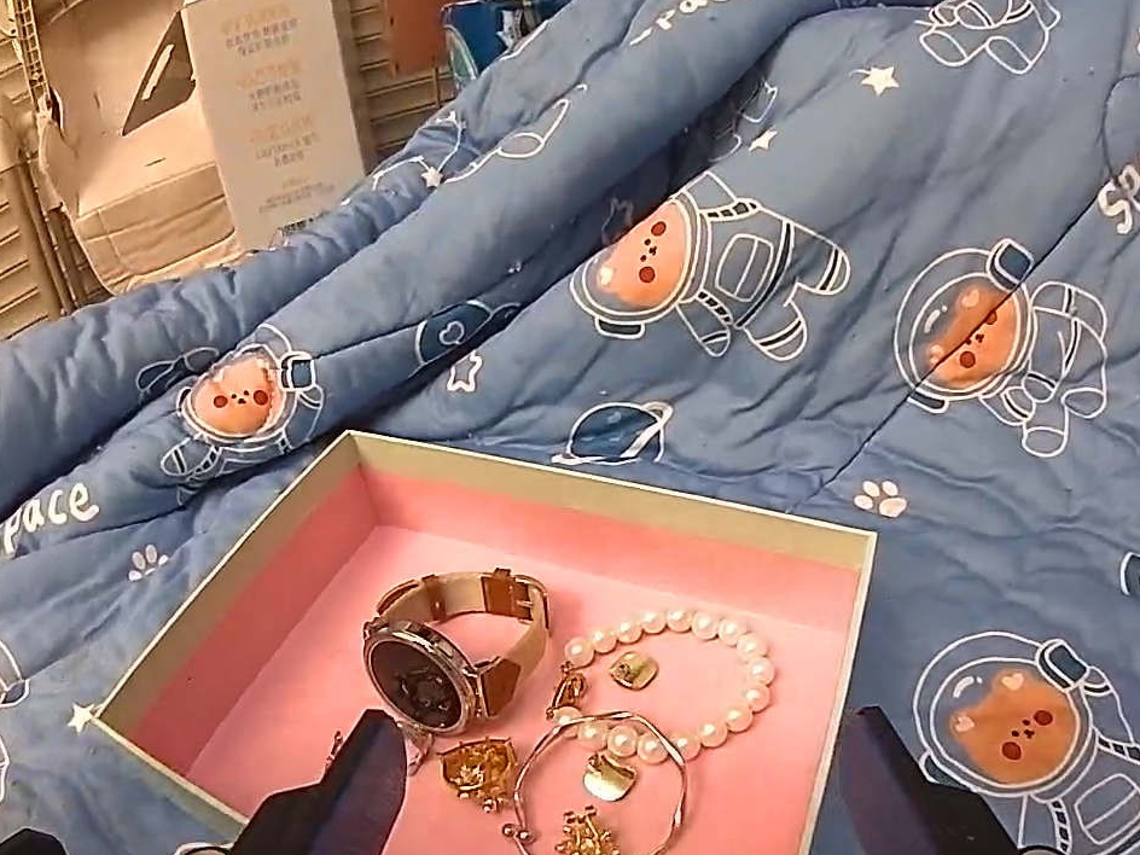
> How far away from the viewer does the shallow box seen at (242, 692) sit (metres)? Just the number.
0.24
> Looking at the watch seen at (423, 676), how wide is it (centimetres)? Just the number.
6
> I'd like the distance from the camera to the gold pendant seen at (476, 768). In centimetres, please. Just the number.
22
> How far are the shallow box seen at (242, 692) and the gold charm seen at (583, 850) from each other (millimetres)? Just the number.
139
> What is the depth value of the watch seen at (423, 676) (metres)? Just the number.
0.22
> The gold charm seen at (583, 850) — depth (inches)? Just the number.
8
